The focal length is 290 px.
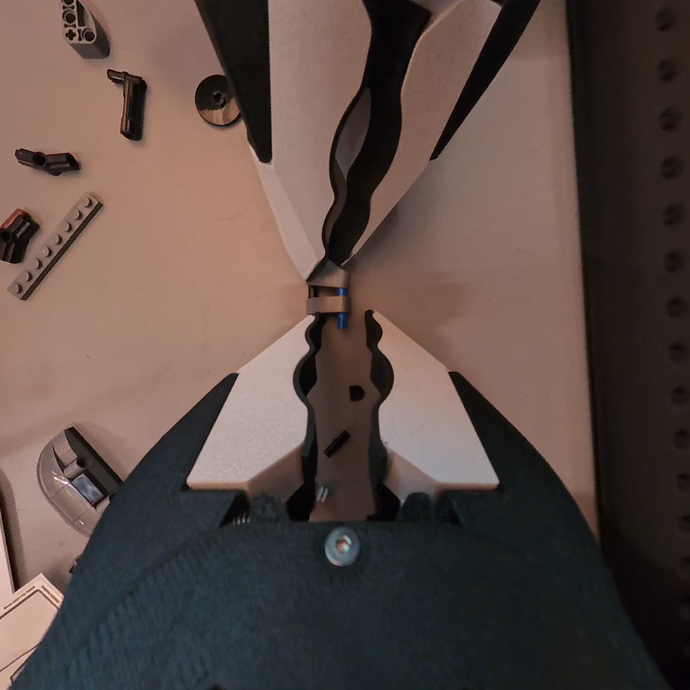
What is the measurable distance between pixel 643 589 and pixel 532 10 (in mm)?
257

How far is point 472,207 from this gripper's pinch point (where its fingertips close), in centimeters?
8.9

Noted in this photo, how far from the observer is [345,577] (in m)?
0.04

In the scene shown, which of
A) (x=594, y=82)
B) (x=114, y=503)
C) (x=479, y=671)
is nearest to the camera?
(x=479, y=671)

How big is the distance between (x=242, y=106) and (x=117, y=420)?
16.3 centimetres

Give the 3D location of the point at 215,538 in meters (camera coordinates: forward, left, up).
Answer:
(0.050, 0.022, -0.033)

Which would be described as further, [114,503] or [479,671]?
[114,503]

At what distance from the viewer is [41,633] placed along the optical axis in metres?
0.15

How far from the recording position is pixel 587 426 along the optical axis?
164 mm

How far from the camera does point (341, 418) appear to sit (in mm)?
160

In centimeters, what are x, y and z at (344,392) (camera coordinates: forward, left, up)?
(15.9, 0.0, -2.6)

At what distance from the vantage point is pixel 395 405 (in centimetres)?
8.2

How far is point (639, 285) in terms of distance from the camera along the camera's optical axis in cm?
14.2

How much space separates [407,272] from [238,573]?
0.467ft

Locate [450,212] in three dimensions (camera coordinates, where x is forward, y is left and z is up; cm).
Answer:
(15.5, -5.6, 7.1)

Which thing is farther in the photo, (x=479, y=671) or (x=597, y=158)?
(x=597, y=158)

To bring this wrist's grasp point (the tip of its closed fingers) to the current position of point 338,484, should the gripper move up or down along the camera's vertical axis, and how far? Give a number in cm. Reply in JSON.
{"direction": "down", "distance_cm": 9.3}

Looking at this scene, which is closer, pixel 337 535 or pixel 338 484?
pixel 337 535

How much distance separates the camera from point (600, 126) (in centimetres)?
14.3

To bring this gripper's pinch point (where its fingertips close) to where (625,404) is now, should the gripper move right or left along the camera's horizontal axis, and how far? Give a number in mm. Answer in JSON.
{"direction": "right", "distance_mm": 145}

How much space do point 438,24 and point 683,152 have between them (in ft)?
0.49

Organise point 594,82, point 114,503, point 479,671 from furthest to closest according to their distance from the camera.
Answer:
point 594,82
point 114,503
point 479,671

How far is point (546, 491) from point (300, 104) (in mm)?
107

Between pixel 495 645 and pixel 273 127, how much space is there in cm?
11.0

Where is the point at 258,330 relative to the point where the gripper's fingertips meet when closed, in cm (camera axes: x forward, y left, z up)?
(0.4, 4.7, -0.7)

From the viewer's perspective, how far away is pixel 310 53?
0.07m

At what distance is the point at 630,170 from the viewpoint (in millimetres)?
139
